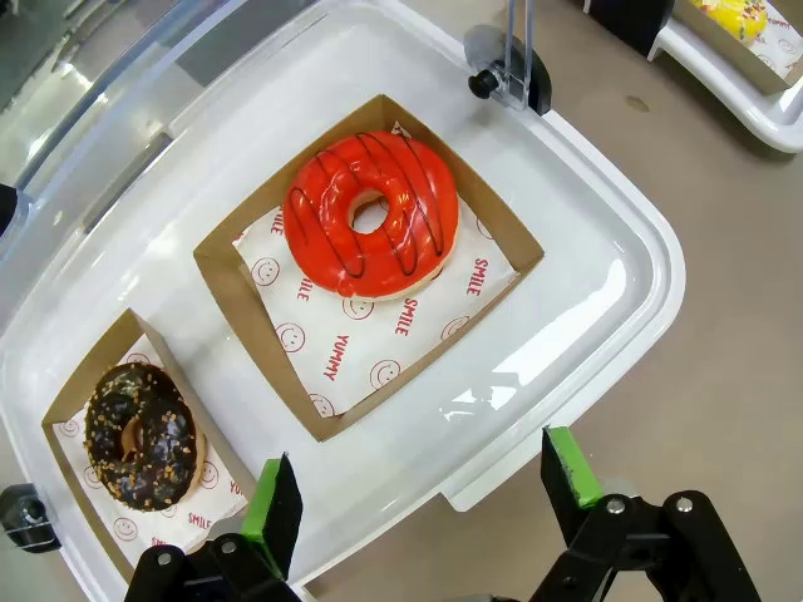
Q1. To approach the chocolate donut located at (x=146, y=448) from the side facing the red-glazed donut located at (x=380, y=264), do I come in from the left or right, in the camera view?
A1. right

Q2. For a vector drawn from the chocolate donut located at (x=146, y=448) to the red-glazed donut located at (x=380, y=264) in image coordinates, does its horizontal component point left or right?
A2. right

Q3. If this image loads line by line from the bottom up, which of the red-glazed donut located at (x=380, y=264) or the chocolate donut located at (x=146, y=448) appears on screen first?
A3. the chocolate donut

